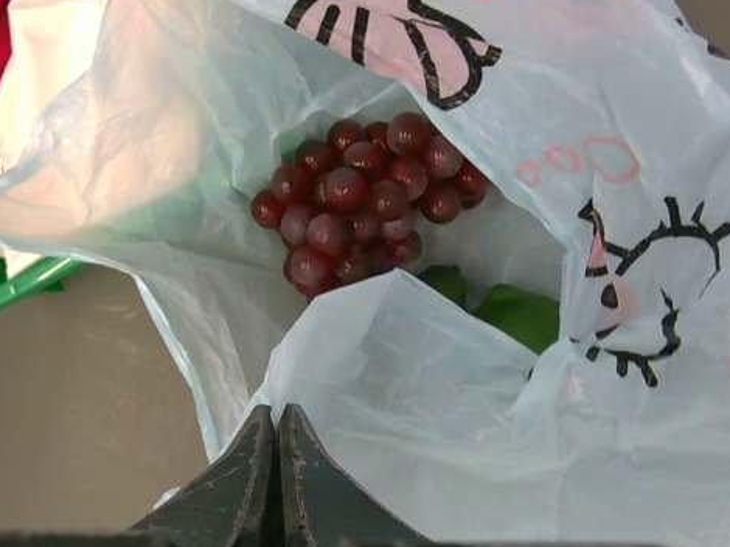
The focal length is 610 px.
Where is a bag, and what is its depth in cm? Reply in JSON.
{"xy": [632, 153], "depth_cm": 17.0}
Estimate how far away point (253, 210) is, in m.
0.32
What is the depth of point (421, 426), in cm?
18.6
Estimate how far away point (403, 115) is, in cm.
29.7
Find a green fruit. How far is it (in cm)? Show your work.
Pixel: (446, 280)
Edges: (431, 268), (466, 293)
Size in the image = sqrt((466 - 431)^2 + (293 - 268)^2) = 43 px
Real size ≈ 2.4 cm
Distance from the camera = focal length * real size / size in the image = 610 * 2.4 / 43 = 34.0 cm
